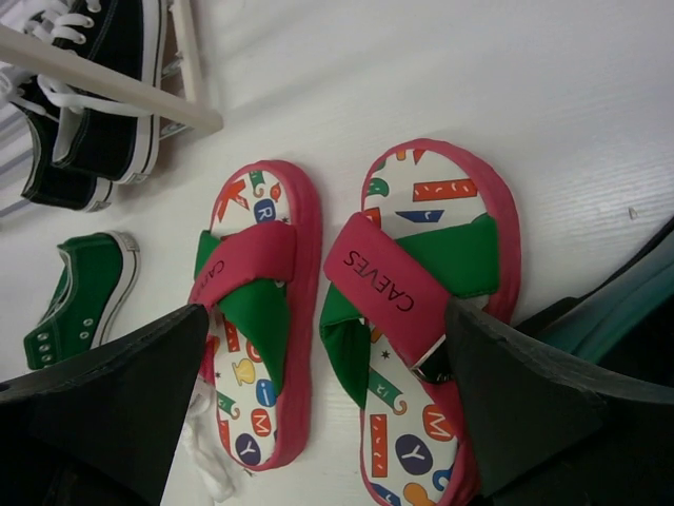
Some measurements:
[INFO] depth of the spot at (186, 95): 375 millimeters
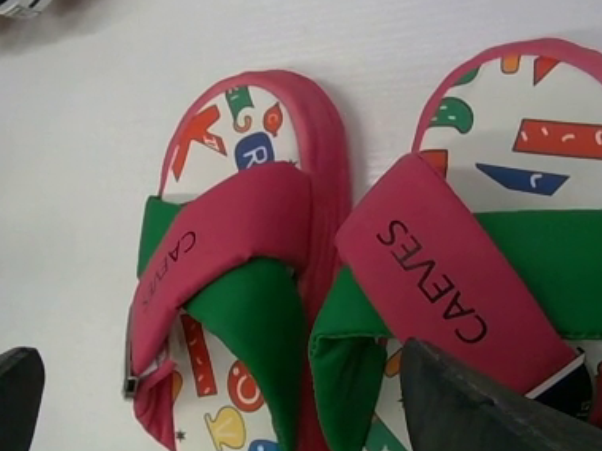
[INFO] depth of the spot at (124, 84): 386 millimeters
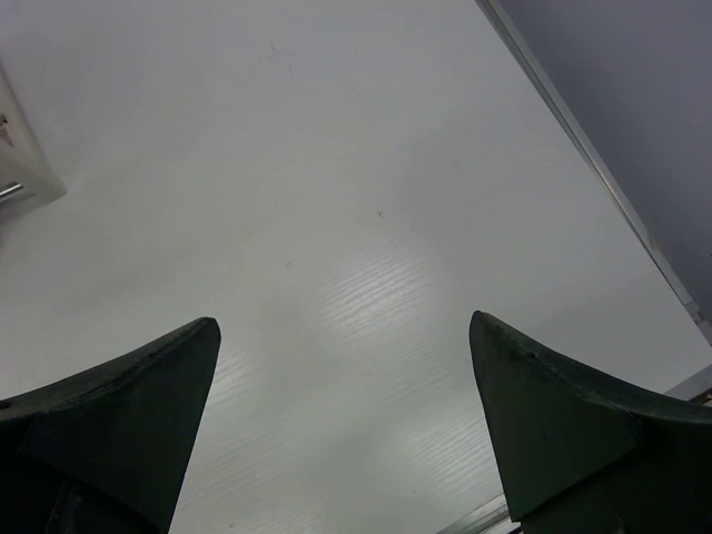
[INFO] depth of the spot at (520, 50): 446 millimeters
